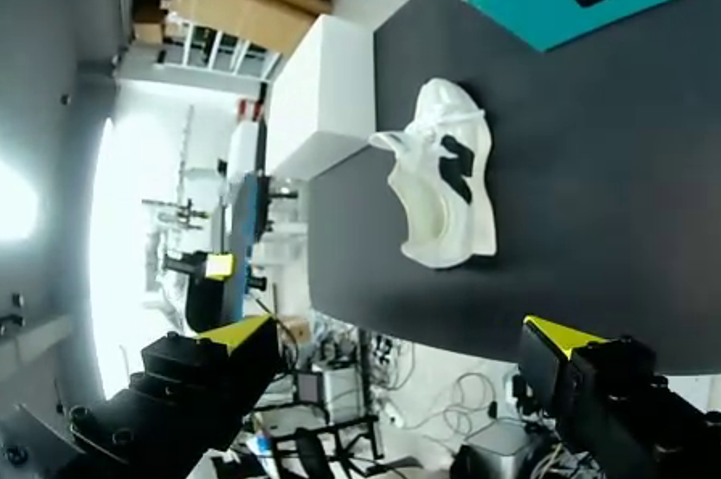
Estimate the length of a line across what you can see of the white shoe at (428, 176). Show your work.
True size ≈ 13.8 cm
Opposite edges: (391, 187), (486, 160)
Size in pixels = √((486 − 391)² + (187 − 160)²) = 99 px
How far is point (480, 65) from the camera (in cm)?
49.6
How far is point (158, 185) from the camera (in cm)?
363.3
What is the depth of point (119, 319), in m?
2.74
